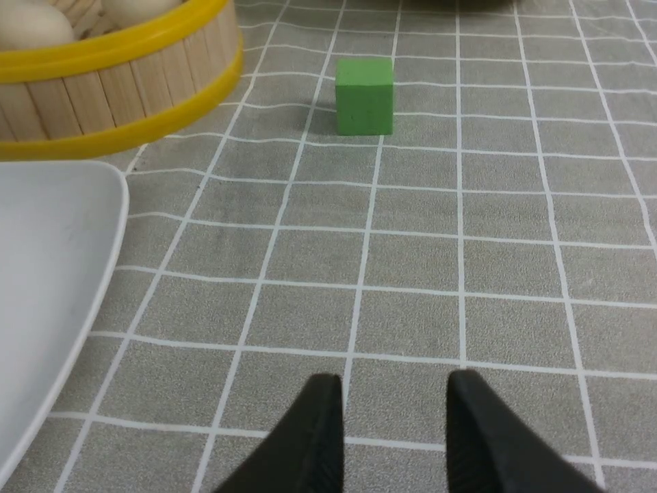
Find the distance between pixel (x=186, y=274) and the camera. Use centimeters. 29.2 cm
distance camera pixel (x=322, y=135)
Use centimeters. 37.1 cm
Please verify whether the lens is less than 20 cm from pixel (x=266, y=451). yes
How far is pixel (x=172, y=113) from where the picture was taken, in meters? 0.371 m
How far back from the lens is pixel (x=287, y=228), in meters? 0.313 m
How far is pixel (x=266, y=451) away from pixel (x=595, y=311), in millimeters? 220 mm
